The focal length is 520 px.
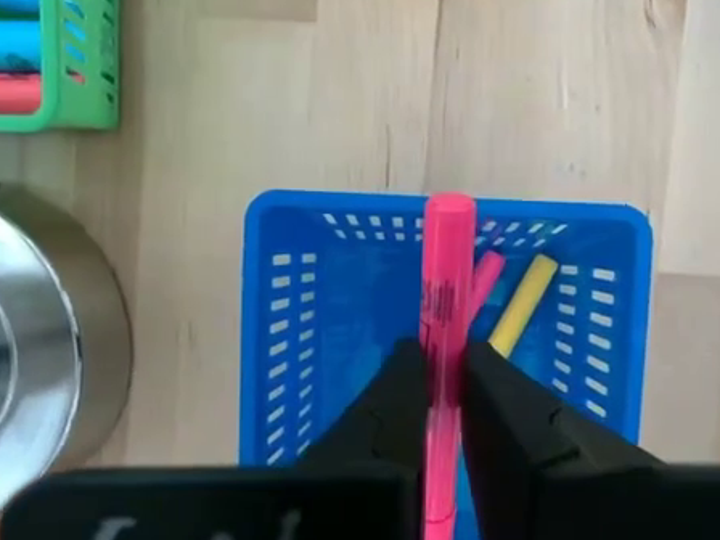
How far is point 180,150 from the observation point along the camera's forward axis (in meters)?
0.21

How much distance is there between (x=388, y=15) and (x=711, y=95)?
125mm

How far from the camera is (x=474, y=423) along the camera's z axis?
0.08 metres

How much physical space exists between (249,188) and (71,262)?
0.07m

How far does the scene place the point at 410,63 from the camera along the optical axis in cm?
19.7

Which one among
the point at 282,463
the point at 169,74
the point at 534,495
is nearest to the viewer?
the point at 534,495

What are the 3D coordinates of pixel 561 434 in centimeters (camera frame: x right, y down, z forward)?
(2.6, 2.1, 6.4)

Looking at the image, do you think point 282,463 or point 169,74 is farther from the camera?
point 169,74

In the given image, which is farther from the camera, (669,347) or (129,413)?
(129,413)

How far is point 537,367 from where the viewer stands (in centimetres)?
19.4

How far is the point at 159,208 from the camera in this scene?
0.691 feet

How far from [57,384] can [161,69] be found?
122 millimetres

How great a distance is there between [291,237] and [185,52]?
96mm

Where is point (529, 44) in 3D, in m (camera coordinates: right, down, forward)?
(0.064, -0.085, 0.192)

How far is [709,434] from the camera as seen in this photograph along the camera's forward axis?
19.1 cm

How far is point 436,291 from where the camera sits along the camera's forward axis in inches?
3.74

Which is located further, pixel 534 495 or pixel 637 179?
pixel 637 179

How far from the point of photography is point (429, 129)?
0.648ft

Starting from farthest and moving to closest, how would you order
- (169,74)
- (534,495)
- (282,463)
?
1. (169,74)
2. (282,463)
3. (534,495)

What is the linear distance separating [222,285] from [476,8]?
0.14 meters

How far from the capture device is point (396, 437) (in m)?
0.06

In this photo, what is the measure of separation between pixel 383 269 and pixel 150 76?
11.8cm

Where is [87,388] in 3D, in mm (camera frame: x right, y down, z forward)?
(-96, 42, 189)
